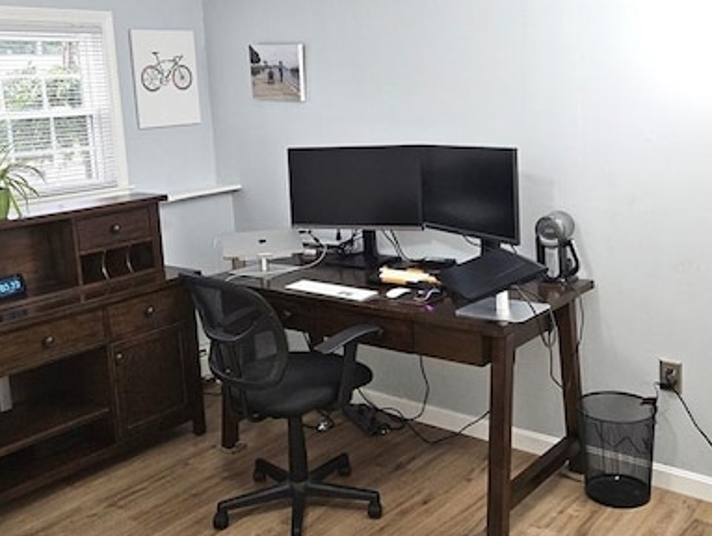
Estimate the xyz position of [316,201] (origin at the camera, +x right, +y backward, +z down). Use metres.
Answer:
(-0.18, -3.55, -0.30)

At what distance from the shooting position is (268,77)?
396 cm

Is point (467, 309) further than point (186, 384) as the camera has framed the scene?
No

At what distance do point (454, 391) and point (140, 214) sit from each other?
165 centimetres

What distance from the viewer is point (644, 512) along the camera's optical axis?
2.93 meters

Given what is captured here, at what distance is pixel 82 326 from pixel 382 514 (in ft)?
4.67

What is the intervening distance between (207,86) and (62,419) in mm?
1935

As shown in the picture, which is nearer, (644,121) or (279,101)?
(644,121)

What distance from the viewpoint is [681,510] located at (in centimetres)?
292

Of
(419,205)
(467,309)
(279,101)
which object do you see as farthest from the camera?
(279,101)

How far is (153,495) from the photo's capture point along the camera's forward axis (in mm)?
3258

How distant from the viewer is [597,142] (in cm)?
294

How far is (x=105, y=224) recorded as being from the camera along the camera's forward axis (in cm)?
346

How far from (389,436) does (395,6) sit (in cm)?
194

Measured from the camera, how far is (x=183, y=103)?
4166 mm

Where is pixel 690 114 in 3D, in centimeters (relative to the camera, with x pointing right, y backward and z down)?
(116, -270, -54)

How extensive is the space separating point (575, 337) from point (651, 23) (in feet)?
3.99

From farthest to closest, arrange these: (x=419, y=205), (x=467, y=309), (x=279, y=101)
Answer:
(x=279, y=101) > (x=419, y=205) > (x=467, y=309)

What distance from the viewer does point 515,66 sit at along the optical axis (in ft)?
10.1

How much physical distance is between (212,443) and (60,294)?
97 centimetres

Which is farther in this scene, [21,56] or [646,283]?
[21,56]

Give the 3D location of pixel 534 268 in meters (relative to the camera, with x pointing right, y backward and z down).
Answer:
(0.65, -2.88, 0.00)

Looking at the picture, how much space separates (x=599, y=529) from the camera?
2.84 metres
